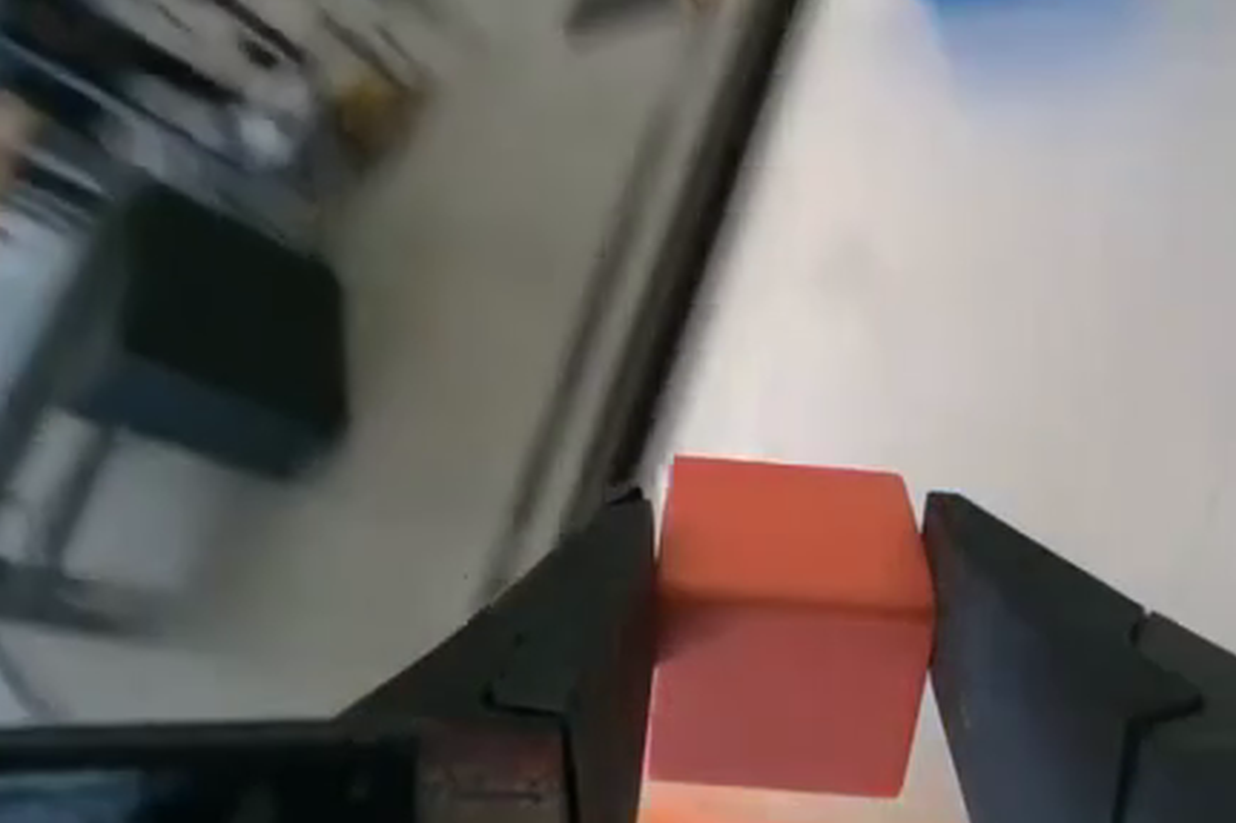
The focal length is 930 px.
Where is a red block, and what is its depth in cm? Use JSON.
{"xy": [795, 580], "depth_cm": 10.0}
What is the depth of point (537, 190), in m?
2.166
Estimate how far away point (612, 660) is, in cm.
7.3
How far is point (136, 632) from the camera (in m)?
2.613
